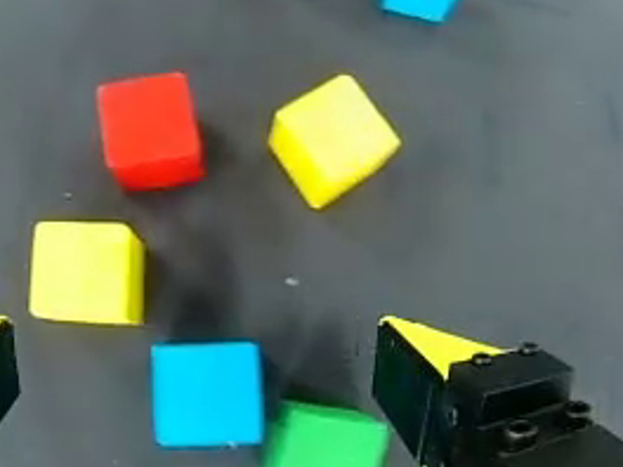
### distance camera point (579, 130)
About 21.7 centimetres.

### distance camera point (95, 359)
About 16.1 centimetres.

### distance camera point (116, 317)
About 13.7 centimetres.

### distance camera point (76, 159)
About 17.3 centimetres.

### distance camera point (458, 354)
About 8.8 centimetres.

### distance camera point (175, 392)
About 13.6 centimetres.

